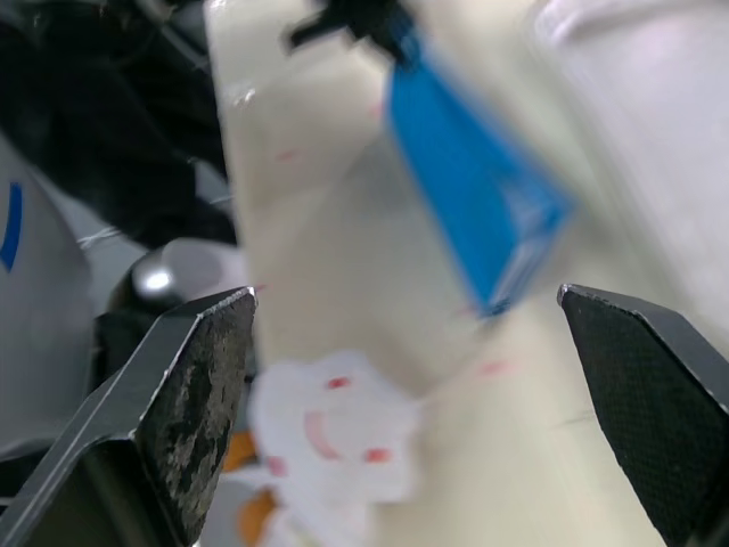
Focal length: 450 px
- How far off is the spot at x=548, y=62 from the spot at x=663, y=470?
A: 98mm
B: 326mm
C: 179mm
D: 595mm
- B
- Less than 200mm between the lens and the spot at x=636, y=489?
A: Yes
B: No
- A
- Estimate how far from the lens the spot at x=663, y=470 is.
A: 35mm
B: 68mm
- B
